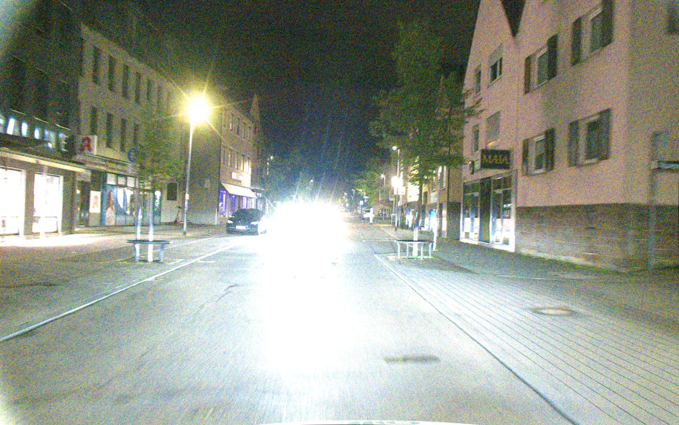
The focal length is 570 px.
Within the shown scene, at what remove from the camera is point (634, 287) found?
1136 cm

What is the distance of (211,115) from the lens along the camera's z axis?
1725 inches

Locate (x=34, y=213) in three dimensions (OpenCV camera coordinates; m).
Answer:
(-11.96, 0.17, 22.01)

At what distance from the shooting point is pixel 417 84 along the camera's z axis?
1889 cm

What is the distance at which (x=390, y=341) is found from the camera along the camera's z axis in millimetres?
7074

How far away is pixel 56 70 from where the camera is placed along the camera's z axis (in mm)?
23144

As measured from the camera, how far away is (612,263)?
47.3 ft

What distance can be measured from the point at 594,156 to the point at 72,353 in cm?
1434

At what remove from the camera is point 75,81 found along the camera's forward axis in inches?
975

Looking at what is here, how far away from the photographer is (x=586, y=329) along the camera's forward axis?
7.55 metres

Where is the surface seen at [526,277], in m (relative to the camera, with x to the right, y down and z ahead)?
(4.26, 1.52, 13.41)

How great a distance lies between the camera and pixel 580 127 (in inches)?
650

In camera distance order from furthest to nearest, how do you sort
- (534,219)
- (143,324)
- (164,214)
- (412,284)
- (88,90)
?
(164,214) > (88,90) > (534,219) > (412,284) > (143,324)

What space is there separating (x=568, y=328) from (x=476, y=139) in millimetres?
21908

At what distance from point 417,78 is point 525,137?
5120 mm

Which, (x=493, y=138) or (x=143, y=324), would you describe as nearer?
(x=143, y=324)

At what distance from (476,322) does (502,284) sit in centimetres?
427

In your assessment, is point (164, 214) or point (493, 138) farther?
point (164, 214)

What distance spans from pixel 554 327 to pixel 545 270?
7610 millimetres

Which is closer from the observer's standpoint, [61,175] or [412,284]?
[412,284]

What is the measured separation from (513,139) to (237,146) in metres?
31.0

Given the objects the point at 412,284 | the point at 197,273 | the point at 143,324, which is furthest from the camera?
the point at 197,273

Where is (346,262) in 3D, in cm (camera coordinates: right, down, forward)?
(5, 160, 1801)
